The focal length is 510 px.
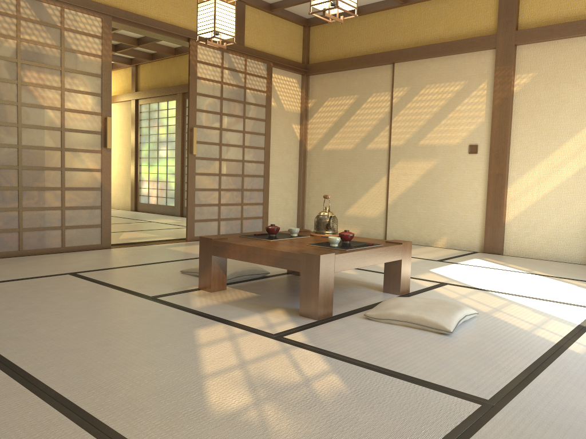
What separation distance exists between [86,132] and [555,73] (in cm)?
466

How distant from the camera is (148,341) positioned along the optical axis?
2258 millimetres

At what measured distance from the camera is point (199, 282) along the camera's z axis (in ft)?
10.9

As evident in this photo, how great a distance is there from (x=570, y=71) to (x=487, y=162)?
1.18 metres

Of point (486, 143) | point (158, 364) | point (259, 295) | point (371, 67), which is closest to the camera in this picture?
point (158, 364)

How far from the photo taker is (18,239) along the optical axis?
4.42 meters

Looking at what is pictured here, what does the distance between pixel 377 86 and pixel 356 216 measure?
1713mm

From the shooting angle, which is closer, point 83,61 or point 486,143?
point 83,61

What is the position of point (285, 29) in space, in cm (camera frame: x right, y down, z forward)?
(-10, -258, 689)

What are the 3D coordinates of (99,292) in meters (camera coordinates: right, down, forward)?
(-1.20, 0.45, 3.16)

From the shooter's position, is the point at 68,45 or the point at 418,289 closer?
the point at 418,289

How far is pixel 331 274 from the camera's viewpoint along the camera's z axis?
108 inches

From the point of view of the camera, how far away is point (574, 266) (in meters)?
4.81

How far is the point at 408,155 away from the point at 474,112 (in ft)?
3.03

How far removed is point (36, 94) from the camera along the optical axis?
4441mm

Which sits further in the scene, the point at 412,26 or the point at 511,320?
the point at 412,26

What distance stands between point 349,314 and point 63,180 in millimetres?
3173

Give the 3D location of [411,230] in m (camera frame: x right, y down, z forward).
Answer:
(1.46, 0.13, 6.25)

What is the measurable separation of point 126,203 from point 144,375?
915 centimetres

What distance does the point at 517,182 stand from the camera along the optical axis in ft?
17.7

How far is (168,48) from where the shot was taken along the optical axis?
902 centimetres

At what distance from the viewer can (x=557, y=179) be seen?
5144 mm

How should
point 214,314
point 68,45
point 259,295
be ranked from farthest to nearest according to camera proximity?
point 68,45, point 259,295, point 214,314
